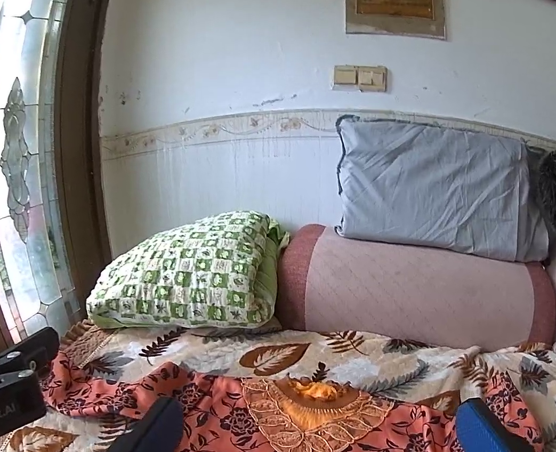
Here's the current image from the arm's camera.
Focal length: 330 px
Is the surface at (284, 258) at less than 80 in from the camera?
yes
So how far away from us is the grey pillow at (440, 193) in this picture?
32.7 in
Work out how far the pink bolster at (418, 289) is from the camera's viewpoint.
29.8 in
